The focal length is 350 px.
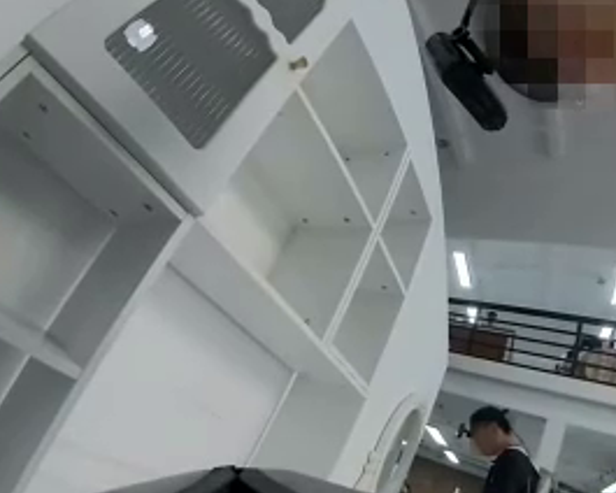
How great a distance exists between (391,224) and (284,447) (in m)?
0.796

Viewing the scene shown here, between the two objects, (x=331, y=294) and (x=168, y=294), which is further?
(x=331, y=294)

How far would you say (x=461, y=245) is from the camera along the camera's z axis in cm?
573.8

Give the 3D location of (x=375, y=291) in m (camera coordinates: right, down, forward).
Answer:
(0.207, 0.135, 1.073)

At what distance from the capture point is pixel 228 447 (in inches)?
32.60

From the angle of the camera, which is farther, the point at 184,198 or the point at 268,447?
the point at 268,447

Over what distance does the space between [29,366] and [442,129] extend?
5582 mm

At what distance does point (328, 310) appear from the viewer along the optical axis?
2.450ft

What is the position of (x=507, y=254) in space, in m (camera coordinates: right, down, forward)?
(3.182, 0.062, 5.407)

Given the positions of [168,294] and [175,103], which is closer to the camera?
[175,103]

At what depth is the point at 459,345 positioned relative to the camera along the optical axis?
4.563m

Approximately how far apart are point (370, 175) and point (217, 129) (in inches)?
23.68

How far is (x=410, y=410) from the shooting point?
1792 millimetres

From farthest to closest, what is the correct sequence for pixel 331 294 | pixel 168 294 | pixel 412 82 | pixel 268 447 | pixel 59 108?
pixel 412 82 → pixel 268 447 → pixel 331 294 → pixel 168 294 → pixel 59 108

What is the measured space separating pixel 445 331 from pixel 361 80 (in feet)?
6.368

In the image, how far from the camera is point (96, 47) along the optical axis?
0.325 m

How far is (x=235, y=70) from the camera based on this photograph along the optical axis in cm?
48.6

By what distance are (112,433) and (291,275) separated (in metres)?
0.552

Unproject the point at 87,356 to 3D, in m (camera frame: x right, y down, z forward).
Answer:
(-0.259, 0.127, 0.346)

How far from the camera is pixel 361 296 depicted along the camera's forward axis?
108.4cm

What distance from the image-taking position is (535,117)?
4.242 metres

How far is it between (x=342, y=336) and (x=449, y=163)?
16.900 feet

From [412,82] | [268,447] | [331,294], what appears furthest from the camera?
[412,82]
